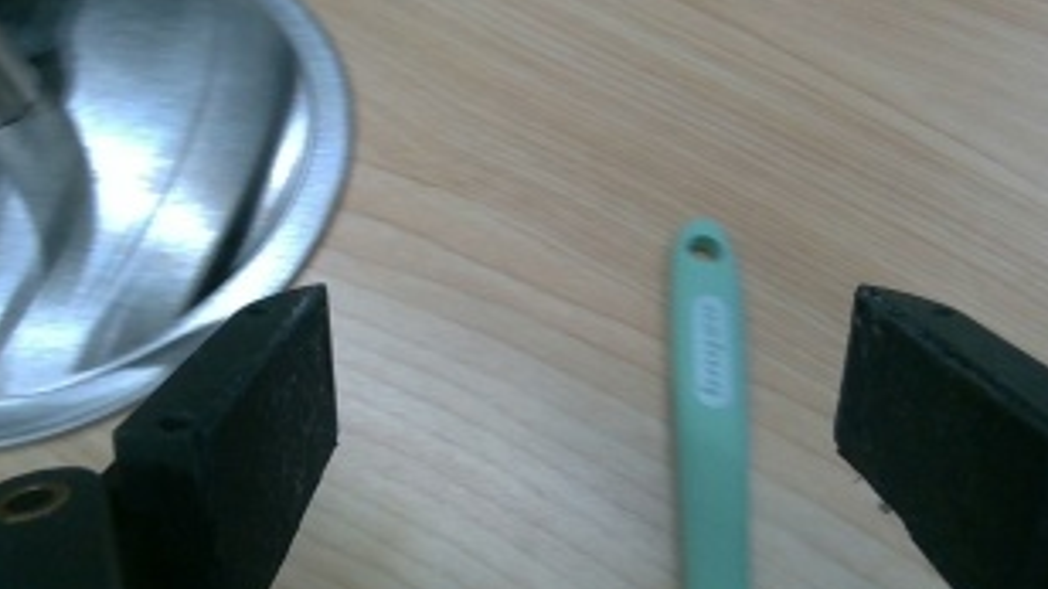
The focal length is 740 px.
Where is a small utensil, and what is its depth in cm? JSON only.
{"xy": [712, 437], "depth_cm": 14.5}
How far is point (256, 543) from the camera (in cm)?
7.5
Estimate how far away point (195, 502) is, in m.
0.065
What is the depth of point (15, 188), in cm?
16.8
